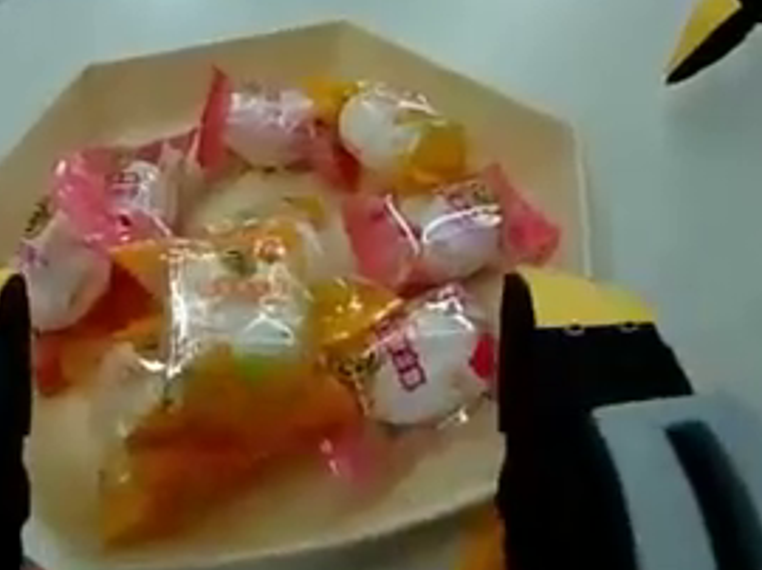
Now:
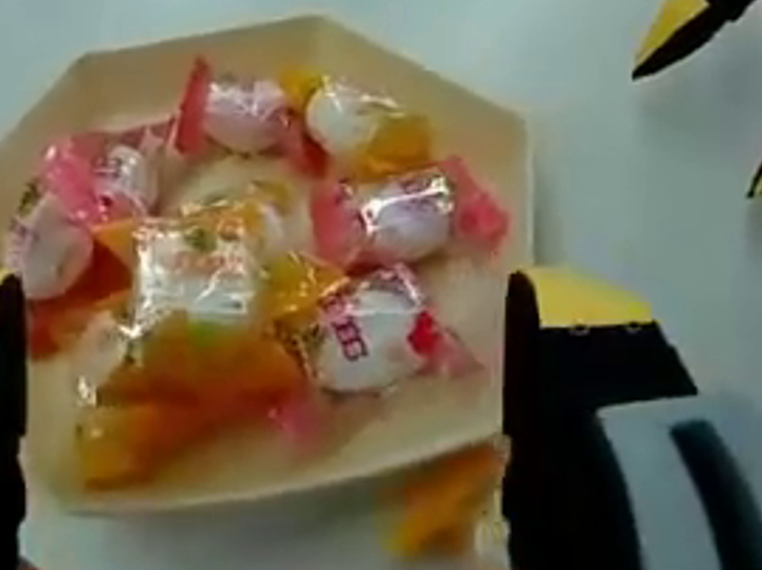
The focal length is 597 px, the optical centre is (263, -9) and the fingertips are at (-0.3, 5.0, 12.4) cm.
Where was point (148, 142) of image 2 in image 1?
[167, 156]
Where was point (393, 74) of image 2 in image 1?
[426, 81]
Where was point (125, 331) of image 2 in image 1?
[153, 367]
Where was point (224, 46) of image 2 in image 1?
[239, 55]
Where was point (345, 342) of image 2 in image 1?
[402, 370]
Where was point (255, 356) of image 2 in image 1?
[307, 390]
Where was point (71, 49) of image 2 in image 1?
[74, 61]
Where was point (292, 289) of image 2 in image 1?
[339, 313]
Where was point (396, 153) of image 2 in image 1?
[438, 164]
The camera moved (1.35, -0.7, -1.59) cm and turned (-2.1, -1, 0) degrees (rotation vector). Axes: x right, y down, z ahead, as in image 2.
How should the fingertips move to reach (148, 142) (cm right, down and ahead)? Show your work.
Match in image 1: (167, 156)
Lens distortion: small
Without the rotation = (167, 156) rotated by (2.1, 1, 0) degrees = (179, 132)
Parallax in x = 179 - 148 = 31 px
Pixels from centre = 179 - 263 = -84 px
Depth = (focal length × move right - pixels from centre × move ahead) / parallax = (597 × 1.35 - (-84) × (-1.59)) / 31 = (805.95 - 133.56) / 31 = 672.39 / 31 = 21.7 cm
Right of the camera ≈ -4.3 cm
Down from the camera ≈ 5.7 cm
From the fingertips = (right, down, depth) - fingertips = (-4.3, 5.7, 21.7) - (-0.3, 5.0, 12.4) = (-4.0, 0.7, 9.3) cm
Would closing now pinch that exact spot? no
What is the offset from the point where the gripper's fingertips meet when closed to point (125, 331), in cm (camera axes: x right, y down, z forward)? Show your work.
Match in image 1: (153, 367)
Lens distortion: too large to triangulate
Depth ≈ 14.9 cm
Right of the camera ≈ -4.0 cm
Down from the camera ≈ 9.8 cm
From the fingertips = (right, down, depth) - fingertips = (-4.0, 9.8, 14.9) - (-0.3, 5.0, 12.4) = (-3.7, 4.8, 2.5) cm
Would closing now pinch that exact spot? no
